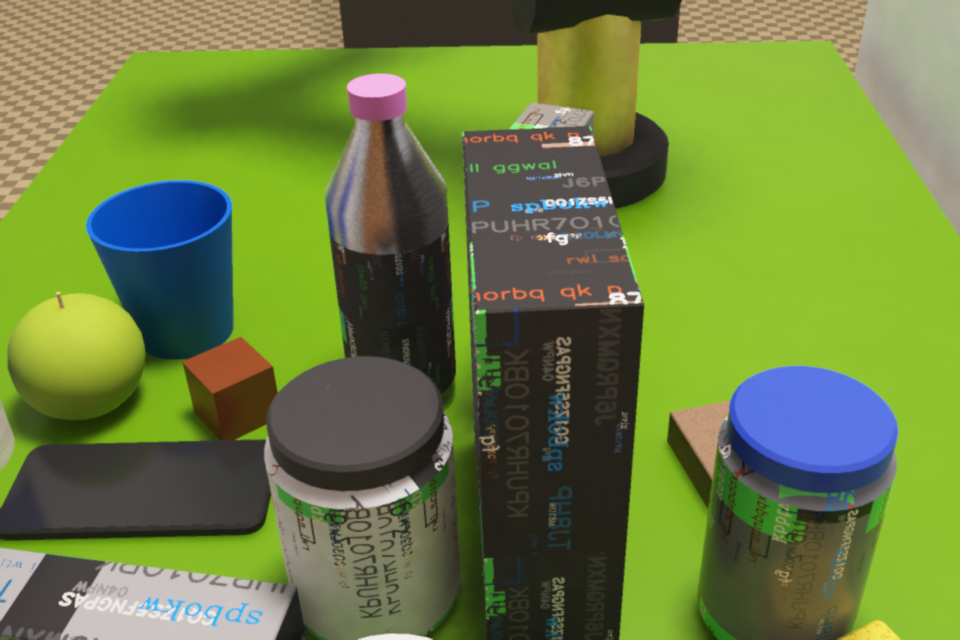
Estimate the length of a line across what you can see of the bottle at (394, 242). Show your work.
Physical span: about 6.5 cm
Opposite edges: (331, 247), (449, 239)
Span in pixels = sqrt((449 - 331)^2 + (247 - 239)^2) = 118 px
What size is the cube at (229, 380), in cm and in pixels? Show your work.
Physical span: about 5.5 cm
Opposite edges: (215, 347), (251, 430)
Span in pixels = sqrt((251 - 215)^2 + (430 - 347)^2) = 90 px
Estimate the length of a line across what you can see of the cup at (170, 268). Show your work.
Physical span: about 7.8 cm
Opposite edges: (117, 293), (231, 240)
Span in pixels = sqrt((231 - 117)^2 + (293 - 240)^2) = 126 px
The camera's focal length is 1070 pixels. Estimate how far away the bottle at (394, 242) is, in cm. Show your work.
Distance = focal length * physical span / span in pixels = 1070 * 6.5 / 118 = 58.9 cm
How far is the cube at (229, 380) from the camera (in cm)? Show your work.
Distance = focal length * physical span / span in pixels = 1070 * 5.5 / 90 = 65.4 cm
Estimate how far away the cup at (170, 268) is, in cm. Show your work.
Distance = focal length * physical span / span in pixels = 1070 * 7.8 / 126 = 66.2 cm
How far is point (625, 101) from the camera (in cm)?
82.9
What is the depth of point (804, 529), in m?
0.43
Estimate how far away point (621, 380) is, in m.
0.41
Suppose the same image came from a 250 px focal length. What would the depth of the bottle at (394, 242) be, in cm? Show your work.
Distance = focal length * physical span / span in pixels = 250 * 6.5 / 118 = 13.8 cm
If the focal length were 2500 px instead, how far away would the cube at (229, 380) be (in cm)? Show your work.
Distance = focal length * physical span / span in pixels = 2500 * 5.5 / 90 = 152.8 cm
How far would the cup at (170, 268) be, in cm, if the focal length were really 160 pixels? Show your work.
Distance = focal length * physical span / span in pixels = 160 * 7.8 / 126 = 9.9 cm
